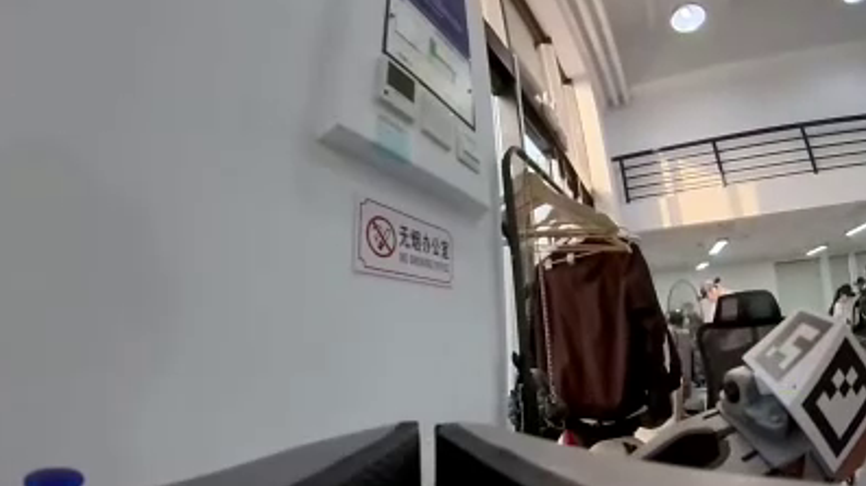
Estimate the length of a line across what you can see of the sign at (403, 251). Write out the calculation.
Actual size ≈ 10.7 cm
Opposite edges: (399, 277), (410, 217)
Apparent size = √((410 − 399)² + (277 − 217)²) = 61 px
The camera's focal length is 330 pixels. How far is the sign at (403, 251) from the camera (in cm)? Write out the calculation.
Distance = focal length × actual size / apparent size = 330 × 10.7 / 61 = 57.9 cm
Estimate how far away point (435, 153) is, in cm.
56.8
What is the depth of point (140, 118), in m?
0.244
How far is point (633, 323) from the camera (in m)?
1.047
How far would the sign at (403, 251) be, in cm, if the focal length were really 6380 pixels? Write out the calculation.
Distance = focal length × actual size / apparent size = 6380 × 10.7 / 61 = 1119.1 cm
